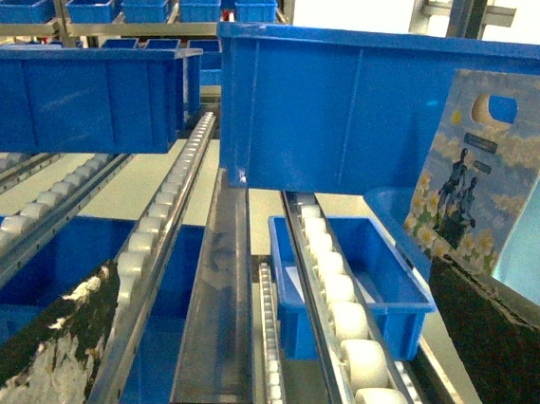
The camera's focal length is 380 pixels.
Tell the distance of the fingers tips to the roller conveyor at (x=161, y=224).
Around 32.0 centimeters
